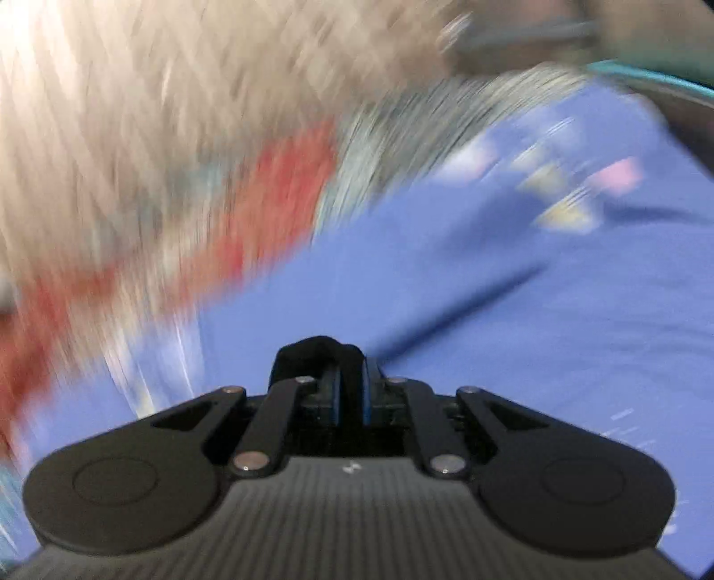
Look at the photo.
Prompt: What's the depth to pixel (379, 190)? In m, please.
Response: 0.428 m

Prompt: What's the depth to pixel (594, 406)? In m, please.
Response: 0.195 m

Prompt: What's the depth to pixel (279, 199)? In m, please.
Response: 0.548 m

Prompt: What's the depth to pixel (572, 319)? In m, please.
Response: 0.258 m

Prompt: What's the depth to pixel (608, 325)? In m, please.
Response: 0.231 m

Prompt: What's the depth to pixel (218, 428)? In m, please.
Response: 0.066 m

